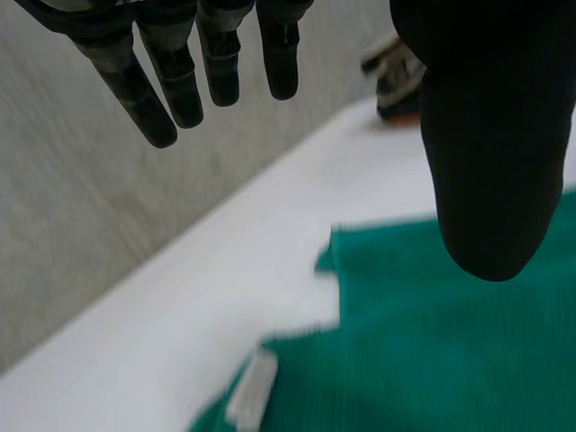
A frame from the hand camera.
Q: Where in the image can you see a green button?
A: I can't spot any green button.
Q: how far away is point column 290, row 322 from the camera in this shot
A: 31.6 centimetres from the camera.
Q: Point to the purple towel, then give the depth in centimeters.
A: I'd need a view that shows the purple towel, and this one doesn't.
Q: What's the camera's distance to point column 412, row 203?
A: The depth is 38.9 centimetres.
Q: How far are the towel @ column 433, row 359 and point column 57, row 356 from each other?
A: Roughly 48.0 centimetres in a straight line.
